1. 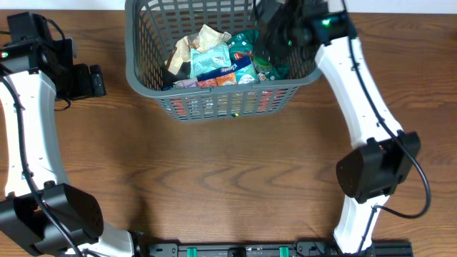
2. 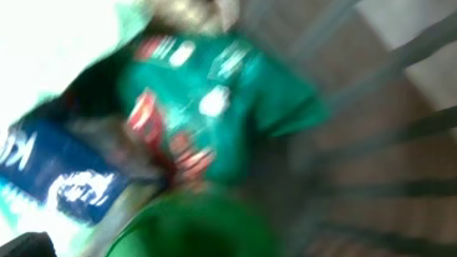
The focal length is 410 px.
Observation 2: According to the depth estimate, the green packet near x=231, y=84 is 215 millimeters from the camera.
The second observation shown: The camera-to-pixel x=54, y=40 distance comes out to 194 millimeters.
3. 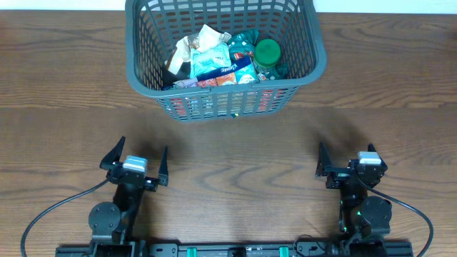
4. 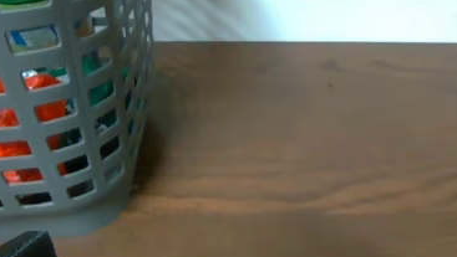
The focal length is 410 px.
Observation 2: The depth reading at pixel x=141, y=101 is 216 millimeters.
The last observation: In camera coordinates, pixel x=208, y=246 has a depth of 307 millimeters.
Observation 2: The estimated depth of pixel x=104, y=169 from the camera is 185 millimeters.
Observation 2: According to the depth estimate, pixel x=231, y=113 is 214 millimeters from the camera.
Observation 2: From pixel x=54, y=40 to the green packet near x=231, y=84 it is 85 millimeters.
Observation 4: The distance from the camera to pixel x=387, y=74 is 510 millimeters.
